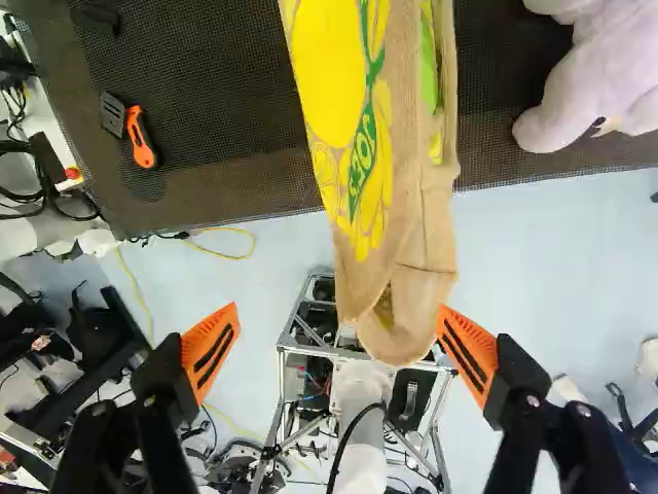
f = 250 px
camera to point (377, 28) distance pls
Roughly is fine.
17 centimeters
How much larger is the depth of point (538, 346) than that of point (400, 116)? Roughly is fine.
113 centimeters
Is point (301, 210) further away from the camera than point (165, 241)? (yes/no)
No
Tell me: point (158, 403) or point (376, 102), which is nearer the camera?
Point (158, 403)
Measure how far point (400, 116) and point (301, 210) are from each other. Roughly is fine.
33 centimeters
